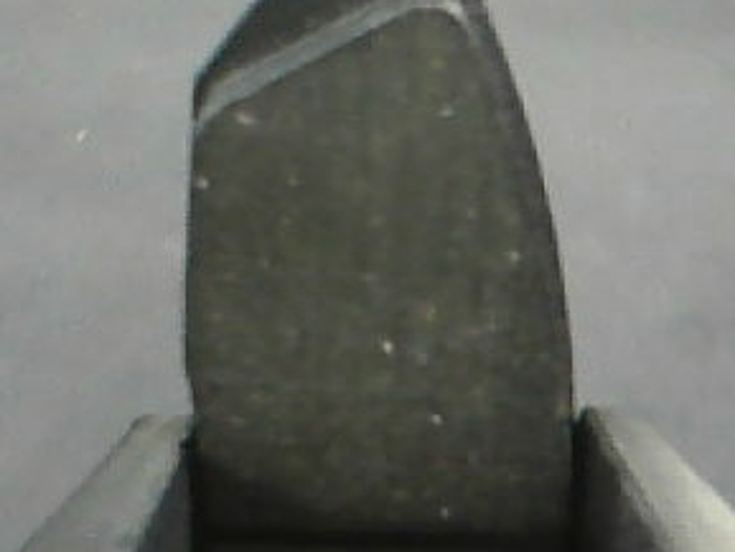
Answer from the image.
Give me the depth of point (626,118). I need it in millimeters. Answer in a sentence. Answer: The distance between the lens and point (626,118) is 598 millimeters.
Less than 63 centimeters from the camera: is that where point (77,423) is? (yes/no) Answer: Yes.
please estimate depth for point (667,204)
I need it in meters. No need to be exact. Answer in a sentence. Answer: Looking through the camera, point (667,204) is about 0.55 meters away.
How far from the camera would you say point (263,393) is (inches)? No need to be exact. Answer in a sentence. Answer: Point (263,393) has a depth from the camera of 5 inches.
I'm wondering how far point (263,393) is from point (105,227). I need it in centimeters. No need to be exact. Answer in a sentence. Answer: The segment joining point (105,227) and point (263,393) has a length of 45 centimeters.
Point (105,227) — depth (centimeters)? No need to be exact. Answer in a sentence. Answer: The depth of point (105,227) is 56 centimeters.
